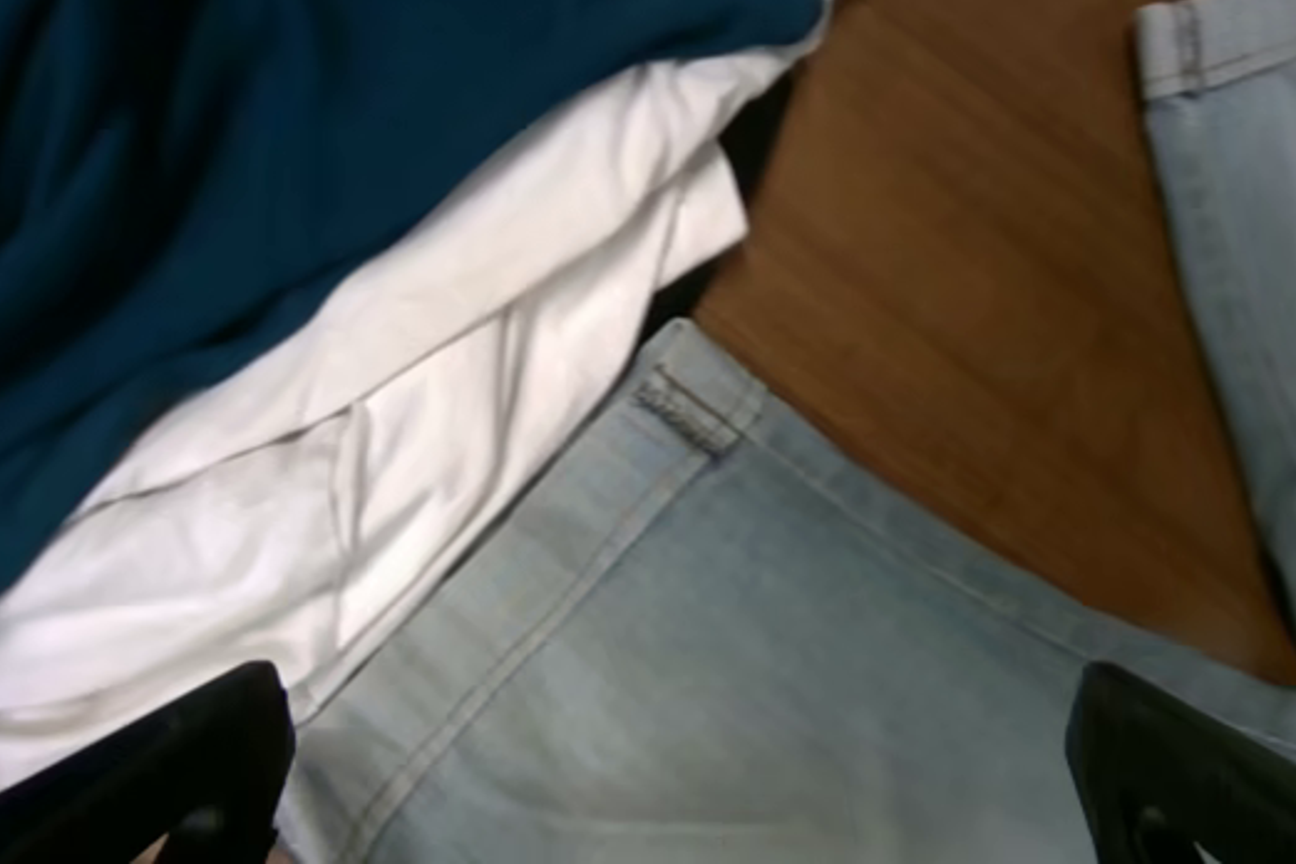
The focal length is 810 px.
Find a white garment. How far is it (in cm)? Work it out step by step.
Location: (284, 515)
Endpoints: (281, 346), (466, 547)
Size in the image = sqrt((466 - 281)^2 + (547 - 346)^2) = 273 px
Real size: about 7.3 cm
Distance = focal length * real size / size in the image = 810 * 7.3 / 273 = 21.7 cm
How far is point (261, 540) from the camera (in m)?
0.20
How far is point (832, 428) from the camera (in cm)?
26.9
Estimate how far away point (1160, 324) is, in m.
0.30
